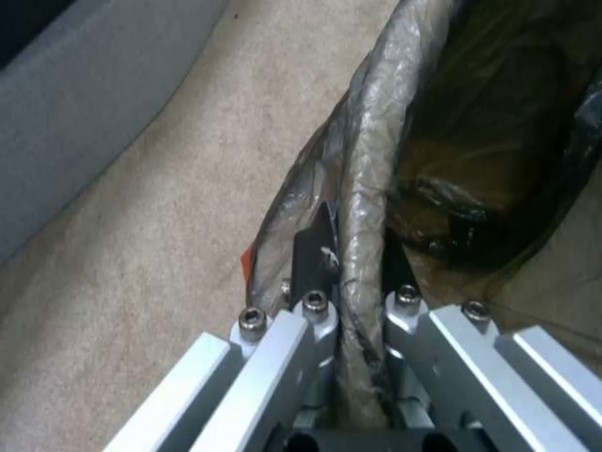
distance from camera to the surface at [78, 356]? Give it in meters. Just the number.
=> 0.410
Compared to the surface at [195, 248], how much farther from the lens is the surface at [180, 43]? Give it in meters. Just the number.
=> 0.110
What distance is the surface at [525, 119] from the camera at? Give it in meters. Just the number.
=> 0.199
